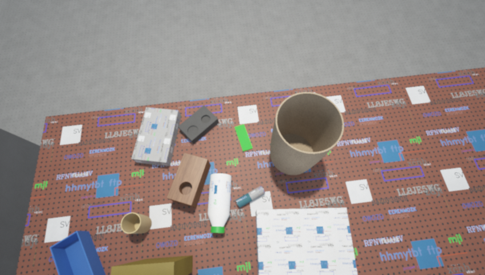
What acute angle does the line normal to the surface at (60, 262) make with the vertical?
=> 90°
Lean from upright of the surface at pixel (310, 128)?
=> 3°
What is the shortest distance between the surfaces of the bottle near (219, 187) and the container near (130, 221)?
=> 13.4 cm
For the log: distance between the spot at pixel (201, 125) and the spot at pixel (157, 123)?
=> 11.1 cm
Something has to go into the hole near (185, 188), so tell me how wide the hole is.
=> 2.9 cm
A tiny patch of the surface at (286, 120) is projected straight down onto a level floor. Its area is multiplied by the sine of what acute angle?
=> 2°
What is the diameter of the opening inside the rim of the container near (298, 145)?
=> 11.9 cm
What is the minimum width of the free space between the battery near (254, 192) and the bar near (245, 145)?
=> 9.9 cm
